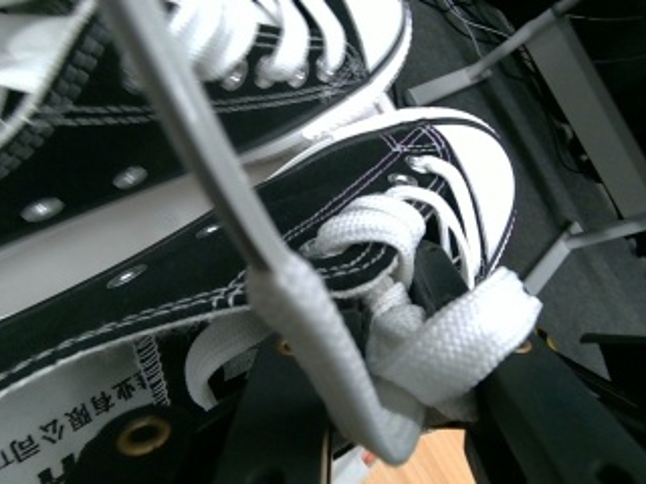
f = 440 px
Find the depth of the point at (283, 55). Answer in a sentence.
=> It's roughly 0.14 metres from the lens.
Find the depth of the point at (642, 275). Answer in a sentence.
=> It's roughly 1.85 metres from the lens.
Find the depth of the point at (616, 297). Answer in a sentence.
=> It's roughly 1.70 metres from the lens.
